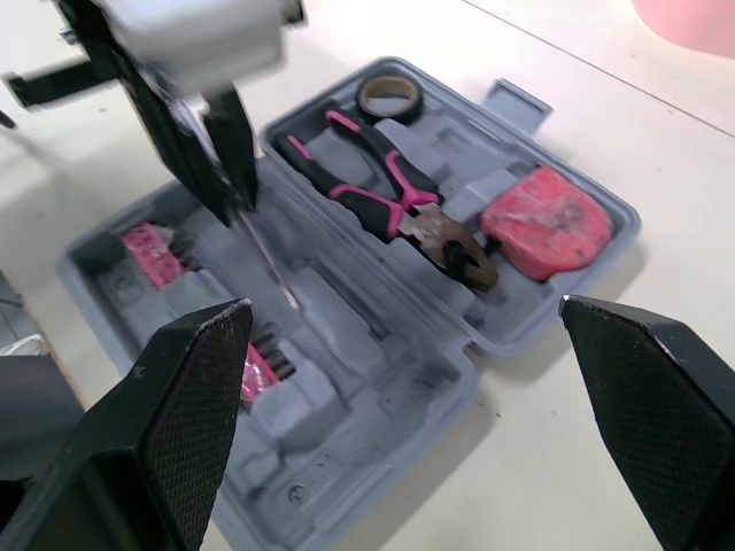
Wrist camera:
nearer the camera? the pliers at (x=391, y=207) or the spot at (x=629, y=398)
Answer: The spot at (x=629, y=398) sits closer.
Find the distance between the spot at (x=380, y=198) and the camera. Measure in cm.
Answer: Around 24.6 cm.
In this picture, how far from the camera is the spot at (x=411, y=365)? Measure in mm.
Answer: Depth: 207 mm.
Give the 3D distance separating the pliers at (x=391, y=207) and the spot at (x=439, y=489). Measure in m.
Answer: Roughly 0.139 m in a straight line.
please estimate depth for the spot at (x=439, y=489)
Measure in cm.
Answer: Looks like 18.6 cm.
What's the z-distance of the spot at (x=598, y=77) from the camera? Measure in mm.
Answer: The camera is 322 mm from the spot at (x=598, y=77).
